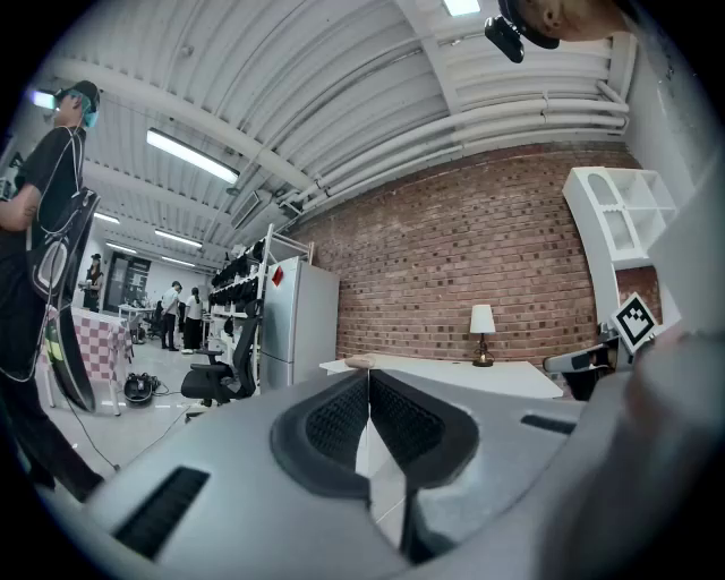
**Question:** Going by depth from the camera, is point column 274, row 310 the nearer one relative to the case @ column 357, row 363?
**Answer:** No.

**Question:** Distance of point column 323, row 136 from the lens, in meters? Leave out the unit.
**Answer:** 1.48

**Question:** Need depth of point column 281, row 320 from the camera. Give it in meters. Leave out the unit.
**Answer:** 1.29

**Question:** In this image, which is closer: point column 401, row 172 or point column 509, row 325?
**Answer:** point column 509, row 325

